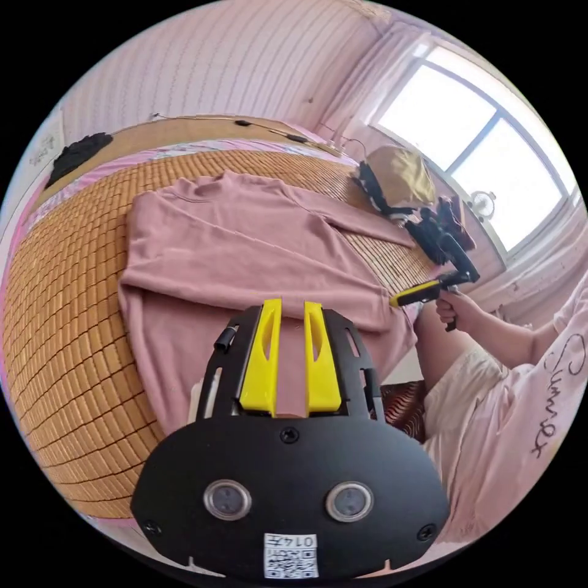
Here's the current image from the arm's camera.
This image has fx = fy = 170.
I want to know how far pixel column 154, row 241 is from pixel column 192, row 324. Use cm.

The distance is about 19.9 cm.

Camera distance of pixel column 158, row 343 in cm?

Depth: 20.6 cm.

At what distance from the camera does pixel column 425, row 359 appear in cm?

45.6 cm or so.

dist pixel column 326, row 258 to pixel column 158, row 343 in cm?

They're about 38.4 cm apart.

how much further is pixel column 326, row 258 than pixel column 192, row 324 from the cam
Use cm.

It's 17.7 cm farther away.

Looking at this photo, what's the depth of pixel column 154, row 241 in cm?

26.3 cm from the camera.

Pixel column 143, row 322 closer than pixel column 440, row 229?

Yes.

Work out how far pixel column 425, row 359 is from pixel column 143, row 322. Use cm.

I'd say 72.7 cm.

